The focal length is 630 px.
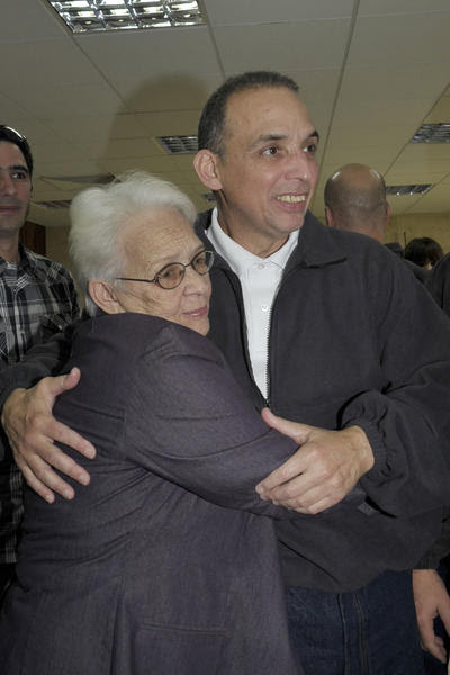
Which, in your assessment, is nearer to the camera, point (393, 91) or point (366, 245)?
point (366, 245)

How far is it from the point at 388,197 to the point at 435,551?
10.9m

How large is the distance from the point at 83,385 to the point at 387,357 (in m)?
0.69

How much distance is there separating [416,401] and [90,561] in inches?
28.5

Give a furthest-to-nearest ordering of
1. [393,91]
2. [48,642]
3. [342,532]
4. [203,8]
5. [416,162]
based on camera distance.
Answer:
[416,162], [393,91], [203,8], [342,532], [48,642]

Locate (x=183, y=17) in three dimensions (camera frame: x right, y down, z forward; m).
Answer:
(-0.28, -2.21, 4.36)

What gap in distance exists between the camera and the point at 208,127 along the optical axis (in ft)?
5.72

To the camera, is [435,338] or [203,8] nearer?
[435,338]

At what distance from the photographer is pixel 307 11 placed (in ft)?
14.0

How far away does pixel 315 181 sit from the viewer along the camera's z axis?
5.43 feet

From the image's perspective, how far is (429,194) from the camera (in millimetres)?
11594

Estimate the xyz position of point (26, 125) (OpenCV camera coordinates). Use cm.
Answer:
(-205, -219, 655)

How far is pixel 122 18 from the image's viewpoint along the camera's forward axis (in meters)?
4.42

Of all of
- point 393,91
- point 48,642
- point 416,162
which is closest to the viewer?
point 48,642

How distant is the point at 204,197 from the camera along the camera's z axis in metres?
11.0

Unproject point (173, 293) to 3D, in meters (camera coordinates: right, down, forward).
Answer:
(-0.11, -0.10, 1.39)

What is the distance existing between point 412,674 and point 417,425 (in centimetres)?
66

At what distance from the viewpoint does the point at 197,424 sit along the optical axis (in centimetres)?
110

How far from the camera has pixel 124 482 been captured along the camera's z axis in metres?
1.15

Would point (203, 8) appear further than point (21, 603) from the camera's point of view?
Yes

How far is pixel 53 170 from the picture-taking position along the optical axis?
8.62 meters

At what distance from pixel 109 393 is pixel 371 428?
0.52 m

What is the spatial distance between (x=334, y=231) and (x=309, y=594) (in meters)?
0.87
